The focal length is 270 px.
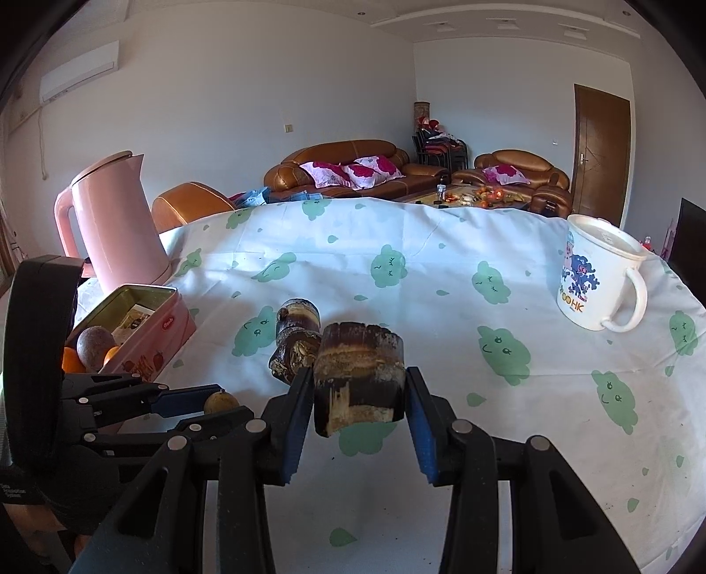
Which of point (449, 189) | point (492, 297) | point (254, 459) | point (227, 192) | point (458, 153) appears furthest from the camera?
point (458, 153)

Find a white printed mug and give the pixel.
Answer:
(591,278)

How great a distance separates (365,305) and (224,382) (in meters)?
0.15

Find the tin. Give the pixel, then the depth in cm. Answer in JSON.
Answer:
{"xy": [150, 326], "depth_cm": 19.3}

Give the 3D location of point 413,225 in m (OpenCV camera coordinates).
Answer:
(0.072, -0.099, 0.327)

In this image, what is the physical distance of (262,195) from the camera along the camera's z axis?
1286mm

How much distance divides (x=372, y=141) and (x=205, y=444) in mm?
3634

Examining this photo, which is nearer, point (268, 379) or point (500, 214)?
point (268, 379)

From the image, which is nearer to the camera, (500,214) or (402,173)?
(500,214)

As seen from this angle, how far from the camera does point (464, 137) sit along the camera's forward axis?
11.053 ft

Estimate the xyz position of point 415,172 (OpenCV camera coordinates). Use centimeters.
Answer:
(74.3, -164.2, 303.9)

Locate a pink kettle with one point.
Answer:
(115, 224)

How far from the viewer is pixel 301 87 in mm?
2258

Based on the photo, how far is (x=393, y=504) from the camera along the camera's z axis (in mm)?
115

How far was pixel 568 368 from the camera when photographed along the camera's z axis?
170mm

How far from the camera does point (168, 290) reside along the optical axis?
0.24 meters

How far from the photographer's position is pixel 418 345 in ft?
0.70

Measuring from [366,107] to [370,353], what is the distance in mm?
3922

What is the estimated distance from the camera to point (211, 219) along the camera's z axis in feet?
1.35

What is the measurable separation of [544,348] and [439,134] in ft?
13.72
